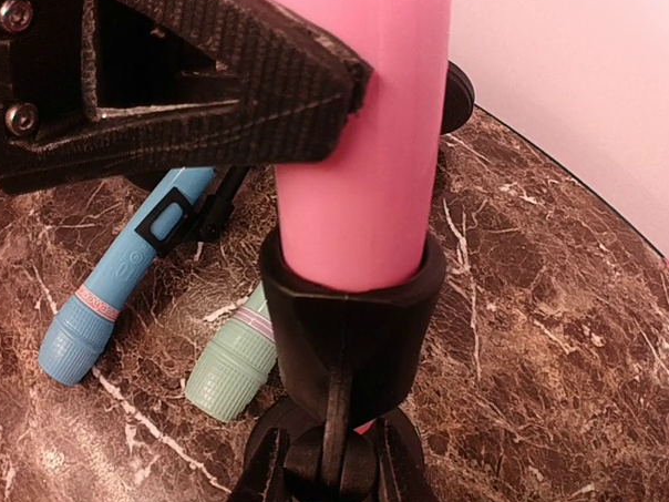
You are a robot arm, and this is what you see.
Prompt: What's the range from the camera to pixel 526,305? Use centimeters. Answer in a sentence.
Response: In camera coordinates, pixel 526,305 has a depth of 29.0 cm.

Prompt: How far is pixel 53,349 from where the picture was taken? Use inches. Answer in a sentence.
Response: From where the picture was taken, pixel 53,349 is about 8.1 in away.

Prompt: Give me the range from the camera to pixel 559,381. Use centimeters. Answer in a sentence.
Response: Pixel 559,381 lies at roughly 25.3 cm from the camera.

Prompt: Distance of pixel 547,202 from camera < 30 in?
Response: yes

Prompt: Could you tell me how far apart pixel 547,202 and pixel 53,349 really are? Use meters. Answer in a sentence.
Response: Pixel 547,202 and pixel 53,349 sit about 0.461 m from each other.

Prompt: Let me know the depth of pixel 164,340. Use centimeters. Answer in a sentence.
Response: The camera is separated from pixel 164,340 by 25.9 cm.

